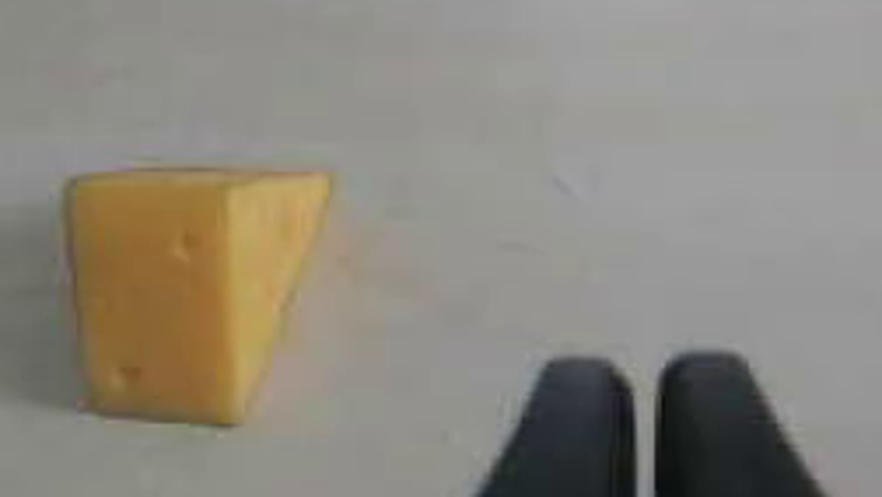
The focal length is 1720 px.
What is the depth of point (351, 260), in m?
0.37
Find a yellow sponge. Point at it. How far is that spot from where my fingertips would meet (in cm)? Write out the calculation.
Where the fingertips would meet: pixel (651, 475), depth ≈ 12.0 cm
Yellow sponge: pixel (194, 278), depth ≈ 33.8 cm
Ahead = object depth - fingertip depth = 33.8 - 12.0 = 21.8 cm
Right of the fingertips ≈ -9.0 cm
Down from the fingertips ≈ 1.9 cm
Total distance = √(ahead² + right² + down²) = √(21.8² + (-9.0)² + 1.9²) = 23.7 cm
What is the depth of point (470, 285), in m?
0.37
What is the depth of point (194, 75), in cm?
43.2
